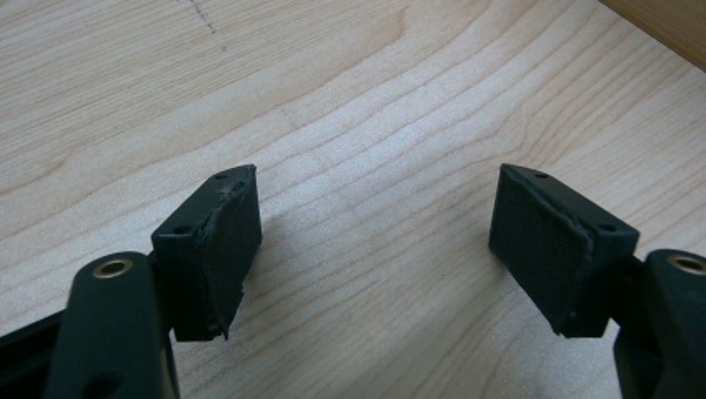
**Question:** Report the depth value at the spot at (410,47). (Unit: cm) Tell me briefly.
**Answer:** It's roughly 13.8 centimetres from the lens.

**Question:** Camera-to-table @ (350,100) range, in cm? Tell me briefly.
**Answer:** The depth is 12.7 centimetres.

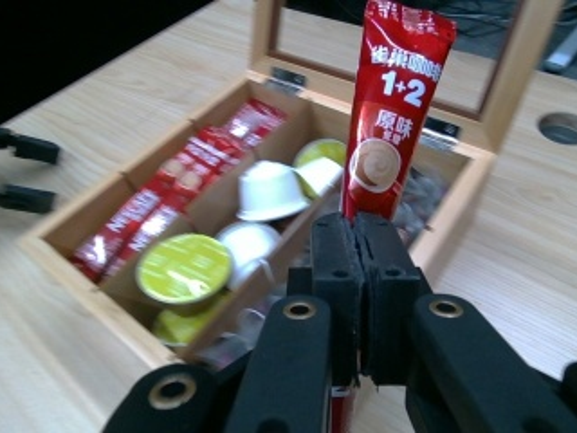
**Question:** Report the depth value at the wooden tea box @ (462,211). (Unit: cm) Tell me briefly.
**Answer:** It's roughly 23.8 centimetres from the lens.

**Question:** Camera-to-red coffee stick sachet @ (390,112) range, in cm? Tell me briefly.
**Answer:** The depth is 9.5 centimetres.

